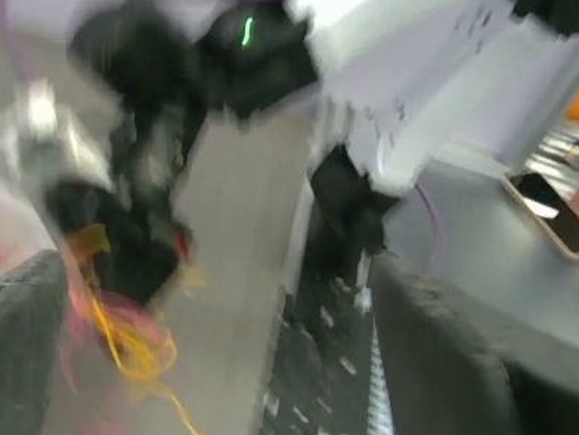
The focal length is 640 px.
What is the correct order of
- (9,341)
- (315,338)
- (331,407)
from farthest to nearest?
(315,338), (331,407), (9,341)

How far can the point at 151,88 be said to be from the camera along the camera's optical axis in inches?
16.67

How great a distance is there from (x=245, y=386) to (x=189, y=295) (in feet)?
0.35

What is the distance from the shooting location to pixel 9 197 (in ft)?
1.81

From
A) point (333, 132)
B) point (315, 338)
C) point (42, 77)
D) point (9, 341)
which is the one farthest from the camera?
point (333, 132)

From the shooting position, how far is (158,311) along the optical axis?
2.019ft

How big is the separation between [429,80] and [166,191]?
25.7cm

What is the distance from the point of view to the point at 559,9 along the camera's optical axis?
0.48 m

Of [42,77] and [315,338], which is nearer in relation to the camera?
[315,338]

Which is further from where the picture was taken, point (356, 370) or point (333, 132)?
point (333, 132)

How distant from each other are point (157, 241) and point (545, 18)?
13.20 inches

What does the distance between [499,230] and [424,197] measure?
4.11 inches

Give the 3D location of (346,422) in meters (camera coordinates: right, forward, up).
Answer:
(0.050, 0.597, -0.186)

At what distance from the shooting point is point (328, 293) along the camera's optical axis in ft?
2.25

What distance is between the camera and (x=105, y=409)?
0.54 metres

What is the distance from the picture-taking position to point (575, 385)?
7.3cm

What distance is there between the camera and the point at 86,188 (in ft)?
1.31

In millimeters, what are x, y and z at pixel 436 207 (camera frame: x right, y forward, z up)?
(188, 845, 13)

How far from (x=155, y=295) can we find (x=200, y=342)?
0.526 ft

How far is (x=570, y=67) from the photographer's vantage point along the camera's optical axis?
837 millimetres

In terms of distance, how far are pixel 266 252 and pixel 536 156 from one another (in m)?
0.51

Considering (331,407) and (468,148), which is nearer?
(331,407)

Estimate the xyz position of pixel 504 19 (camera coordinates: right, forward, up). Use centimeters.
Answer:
(16.7, 50.6, 15.5)
